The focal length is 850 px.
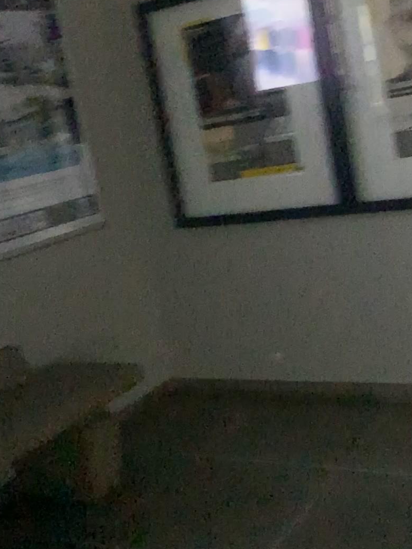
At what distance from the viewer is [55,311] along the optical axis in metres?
3.95

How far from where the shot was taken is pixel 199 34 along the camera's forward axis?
12.9 feet

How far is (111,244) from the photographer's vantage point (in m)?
4.20

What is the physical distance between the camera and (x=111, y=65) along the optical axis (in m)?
4.18

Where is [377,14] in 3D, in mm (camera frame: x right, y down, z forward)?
(714, -1083, 3419)

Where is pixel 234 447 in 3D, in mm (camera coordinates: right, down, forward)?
(124, 729, 3683)

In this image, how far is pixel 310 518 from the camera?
2975 millimetres

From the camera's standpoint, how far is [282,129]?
3.83 m

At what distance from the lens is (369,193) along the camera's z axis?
3.66 meters

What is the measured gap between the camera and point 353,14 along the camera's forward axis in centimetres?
347

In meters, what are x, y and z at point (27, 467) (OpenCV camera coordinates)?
(-0.74, 0.79, 3.66)

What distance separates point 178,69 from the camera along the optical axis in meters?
4.05

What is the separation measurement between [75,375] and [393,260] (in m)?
1.44
